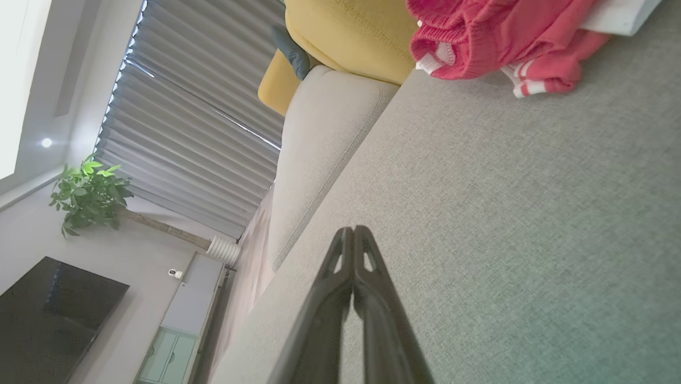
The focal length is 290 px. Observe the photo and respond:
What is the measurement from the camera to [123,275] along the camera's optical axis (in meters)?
2.763

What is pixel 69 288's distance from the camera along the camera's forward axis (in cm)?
232.5

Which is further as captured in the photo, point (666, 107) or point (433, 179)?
point (433, 179)

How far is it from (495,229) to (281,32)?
241.8cm

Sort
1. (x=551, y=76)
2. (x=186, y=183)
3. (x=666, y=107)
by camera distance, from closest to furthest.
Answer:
(x=666, y=107)
(x=551, y=76)
(x=186, y=183)

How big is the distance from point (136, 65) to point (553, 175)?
4229 millimetres

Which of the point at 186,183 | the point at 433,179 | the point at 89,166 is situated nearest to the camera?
the point at 433,179

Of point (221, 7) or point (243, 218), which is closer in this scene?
point (221, 7)

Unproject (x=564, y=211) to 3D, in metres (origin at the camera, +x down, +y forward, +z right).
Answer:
(0.009, 0.132, 0.108)

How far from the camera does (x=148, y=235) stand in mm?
3360

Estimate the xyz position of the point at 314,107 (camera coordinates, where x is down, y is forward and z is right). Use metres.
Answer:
(-0.329, 1.152, -0.099)

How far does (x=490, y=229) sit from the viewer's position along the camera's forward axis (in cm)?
16.0

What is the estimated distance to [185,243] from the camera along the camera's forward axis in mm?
3581

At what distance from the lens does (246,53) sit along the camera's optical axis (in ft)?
11.333

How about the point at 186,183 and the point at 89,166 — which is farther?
the point at 186,183

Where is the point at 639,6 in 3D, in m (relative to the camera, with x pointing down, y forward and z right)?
(-0.088, 0.128, 0.141)

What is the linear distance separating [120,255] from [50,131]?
5.240 feet

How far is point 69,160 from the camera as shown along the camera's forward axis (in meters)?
3.601

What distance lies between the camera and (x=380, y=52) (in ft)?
1.818

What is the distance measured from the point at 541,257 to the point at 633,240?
3.5cm

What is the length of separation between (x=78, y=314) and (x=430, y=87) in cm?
306.0

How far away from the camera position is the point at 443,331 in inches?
6.14

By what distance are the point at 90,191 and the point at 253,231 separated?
1689 mm
